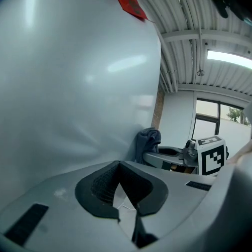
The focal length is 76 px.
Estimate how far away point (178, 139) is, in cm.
207.4
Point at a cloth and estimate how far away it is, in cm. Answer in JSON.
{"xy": [148, 142], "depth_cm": 17.9}
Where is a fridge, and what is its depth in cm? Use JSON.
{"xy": [56, 97], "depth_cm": 5.6}
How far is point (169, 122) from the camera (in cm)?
234.3
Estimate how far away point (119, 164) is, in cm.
10.0
